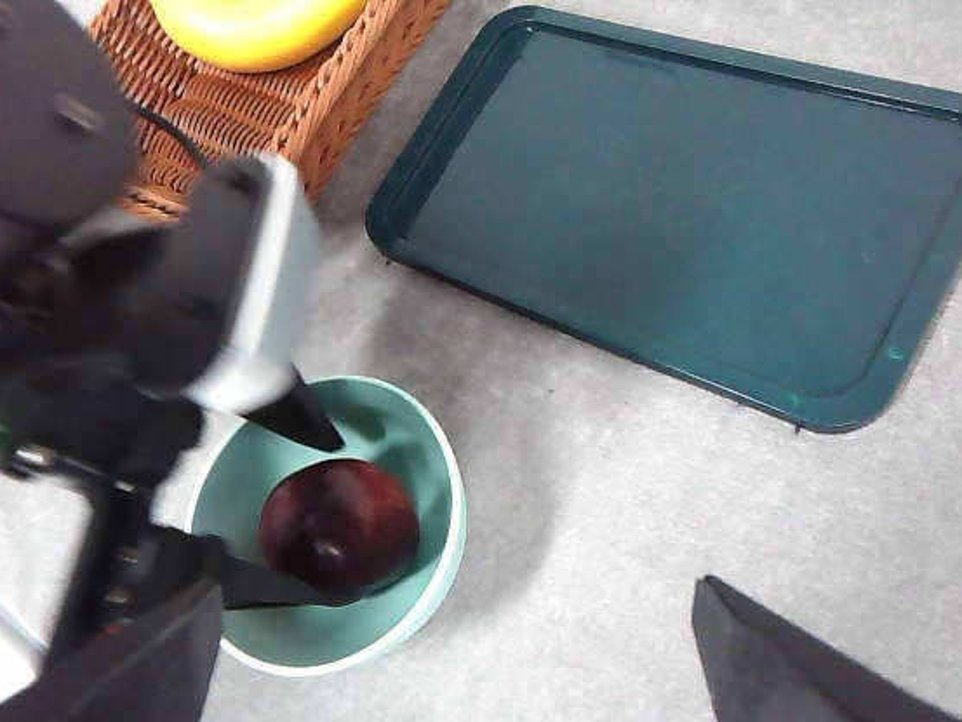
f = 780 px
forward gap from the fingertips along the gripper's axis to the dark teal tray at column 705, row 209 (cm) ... 26.4
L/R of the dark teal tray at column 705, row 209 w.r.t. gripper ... right
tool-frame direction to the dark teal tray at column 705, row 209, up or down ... up
